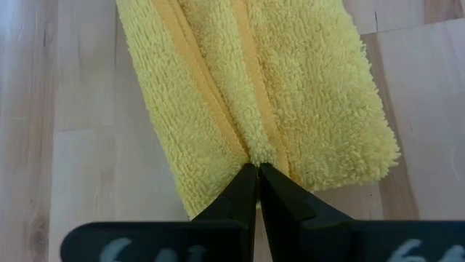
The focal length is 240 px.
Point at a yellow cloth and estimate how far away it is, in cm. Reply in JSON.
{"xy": [252, 66], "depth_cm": 10.8}
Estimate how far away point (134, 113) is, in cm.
12.8
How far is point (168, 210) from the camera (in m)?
0.119
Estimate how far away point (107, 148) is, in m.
0.129
